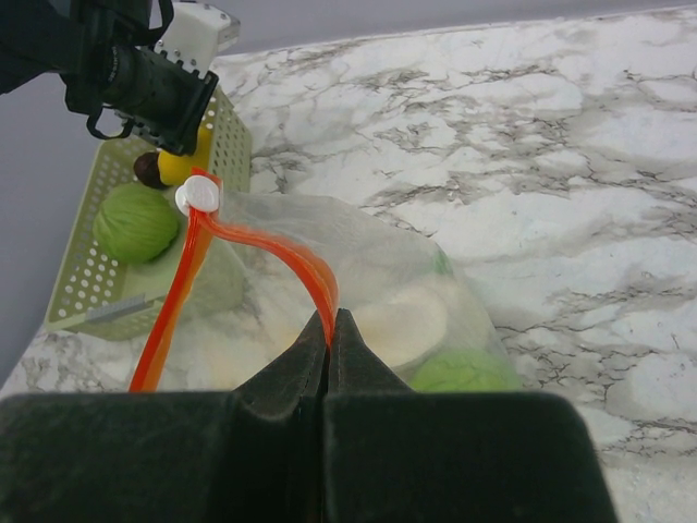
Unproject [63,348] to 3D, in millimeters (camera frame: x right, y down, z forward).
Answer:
(-378, 111, 555)

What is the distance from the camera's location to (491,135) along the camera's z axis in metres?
0.43

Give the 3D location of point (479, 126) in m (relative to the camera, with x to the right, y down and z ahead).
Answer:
(0.135, -0.143, 0.447)

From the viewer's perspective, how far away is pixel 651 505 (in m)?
0.26

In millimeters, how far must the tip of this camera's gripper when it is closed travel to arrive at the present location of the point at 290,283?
310

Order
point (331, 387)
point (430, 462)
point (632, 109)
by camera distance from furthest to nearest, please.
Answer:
point (632, 109) > point (331, 387) > point (430, 462)

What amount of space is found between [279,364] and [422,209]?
0.35m

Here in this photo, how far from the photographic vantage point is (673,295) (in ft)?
1.00

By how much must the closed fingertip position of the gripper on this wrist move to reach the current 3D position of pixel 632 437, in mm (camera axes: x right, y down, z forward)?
(192, 95, 130)

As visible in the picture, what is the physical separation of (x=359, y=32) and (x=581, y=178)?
0.39 meters

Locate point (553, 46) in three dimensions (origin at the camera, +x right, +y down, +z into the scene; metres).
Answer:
(0.219, -0.235, 0.457)

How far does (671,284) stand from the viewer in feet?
1.02

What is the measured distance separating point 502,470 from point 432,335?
9.83 inches

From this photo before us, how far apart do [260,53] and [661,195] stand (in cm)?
60.5

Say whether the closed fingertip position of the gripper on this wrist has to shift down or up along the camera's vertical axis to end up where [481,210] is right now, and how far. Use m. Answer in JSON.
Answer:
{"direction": "up", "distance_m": 0.069}

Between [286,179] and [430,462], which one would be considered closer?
[430,462]

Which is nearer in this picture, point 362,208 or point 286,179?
point 362,208

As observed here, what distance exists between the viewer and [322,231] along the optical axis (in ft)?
1.51

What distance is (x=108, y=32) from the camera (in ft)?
1.09

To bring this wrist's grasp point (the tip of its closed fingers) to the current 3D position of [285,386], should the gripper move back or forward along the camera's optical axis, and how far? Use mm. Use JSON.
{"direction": "back", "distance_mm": 67}

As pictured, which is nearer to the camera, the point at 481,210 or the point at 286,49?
the point at 481,210

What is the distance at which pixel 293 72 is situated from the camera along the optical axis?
631 millimetres

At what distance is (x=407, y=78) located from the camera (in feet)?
1.72

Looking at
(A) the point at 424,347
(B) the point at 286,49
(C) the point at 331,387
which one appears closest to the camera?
(C) the point at 331,387

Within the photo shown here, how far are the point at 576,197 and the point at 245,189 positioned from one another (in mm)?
370

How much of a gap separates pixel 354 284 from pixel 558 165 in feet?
0.72

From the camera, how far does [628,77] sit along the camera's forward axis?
1.321 ft
